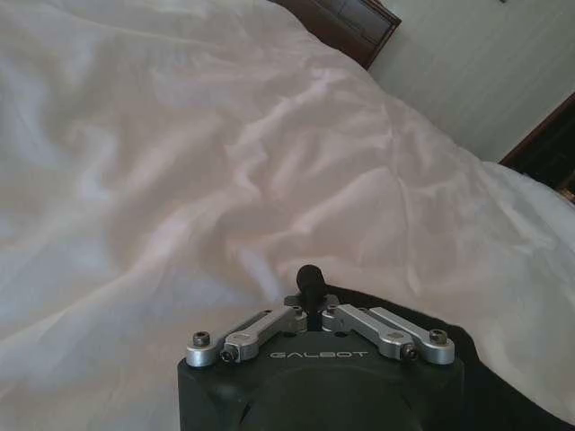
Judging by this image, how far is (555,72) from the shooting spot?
283.1cm

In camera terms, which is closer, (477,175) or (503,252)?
(503,252)

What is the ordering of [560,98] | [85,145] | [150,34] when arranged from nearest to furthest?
[85,145] < [150,34] < [560,98]

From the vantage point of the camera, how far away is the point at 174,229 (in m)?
0.204

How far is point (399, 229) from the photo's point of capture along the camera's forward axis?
0.383 meters

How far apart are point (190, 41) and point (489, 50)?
10.385ft

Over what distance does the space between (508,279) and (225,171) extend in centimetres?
39.9

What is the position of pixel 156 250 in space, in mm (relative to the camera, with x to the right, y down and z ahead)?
(-70, 16, 186)

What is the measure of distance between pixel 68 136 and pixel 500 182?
3.750 feet

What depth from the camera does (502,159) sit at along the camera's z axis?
3206mm

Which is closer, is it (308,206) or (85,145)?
(85,145)

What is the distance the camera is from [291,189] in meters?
0.336

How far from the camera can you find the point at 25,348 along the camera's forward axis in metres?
0.129

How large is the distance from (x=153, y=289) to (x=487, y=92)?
349.0cm

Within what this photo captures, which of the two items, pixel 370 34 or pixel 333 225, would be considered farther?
pixel 370 34

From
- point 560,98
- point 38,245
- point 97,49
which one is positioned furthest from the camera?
point 560,98

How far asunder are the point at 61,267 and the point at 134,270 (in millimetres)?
30

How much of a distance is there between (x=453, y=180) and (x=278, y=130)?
484mm

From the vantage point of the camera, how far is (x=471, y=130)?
10.356ft

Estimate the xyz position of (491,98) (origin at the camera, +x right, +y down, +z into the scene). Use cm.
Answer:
(172.3, -104.1, 299.6)

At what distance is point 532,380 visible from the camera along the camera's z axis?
319mm

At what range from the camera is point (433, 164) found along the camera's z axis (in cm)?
74.5

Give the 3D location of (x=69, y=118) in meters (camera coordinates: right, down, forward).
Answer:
(-0.142, -0.066, 0.227)
